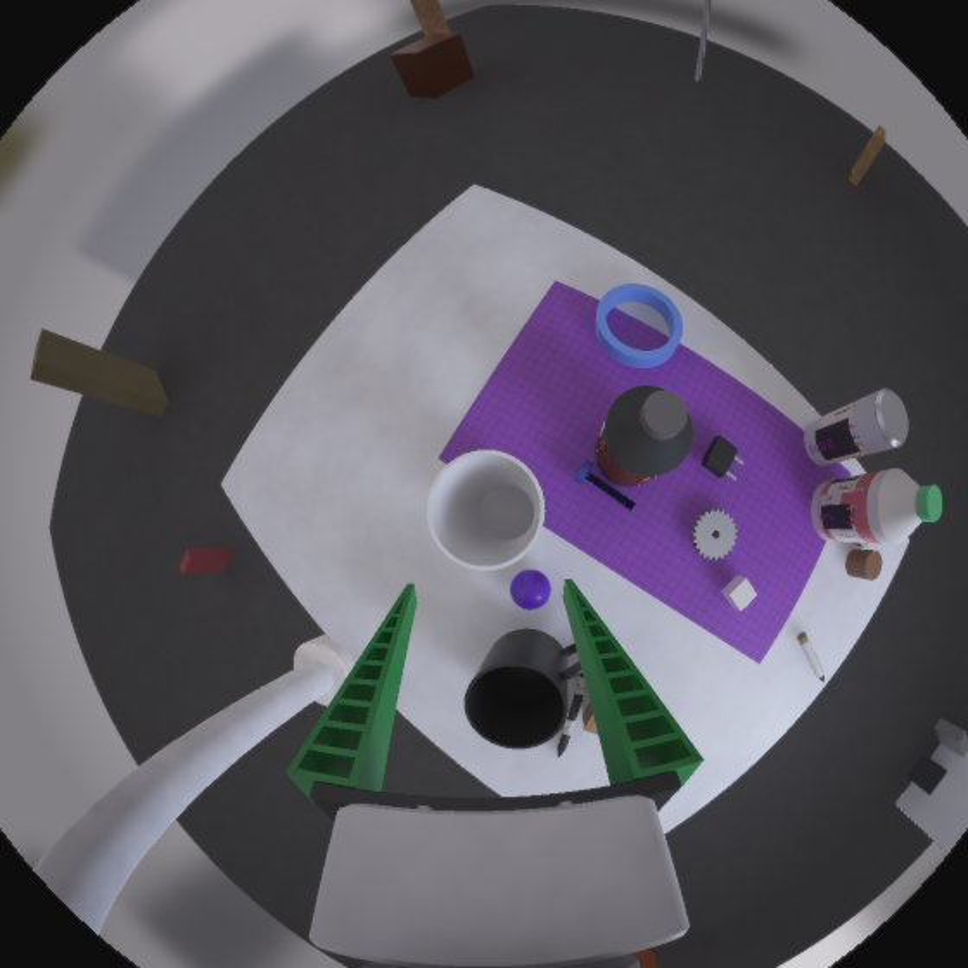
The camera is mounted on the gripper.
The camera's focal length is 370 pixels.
Input: What forward distance along the gripper's axis separates the fingertips from the mug at 521,692?
Output: 4.3in
Input: What distance is the bolt from the robot's fingertips?
Output: 8.2in
Input: gripper axis vs the cup at 486,510: inside 0.7in? (Y/N)
Output: N
Input: Does the hand's line of travel pass the ball at a distance of 2in or less? (Y/N)
Output: N
Input: Which is closer to the hand's fingertips, the gear or the bottle at 640,439?
Output: the bottle
Input: How far does the hand need to go straight ahead to be even with point 839,483?
Output: 3.8in
Input: The charger, left of the hand or right of it?
Output: right
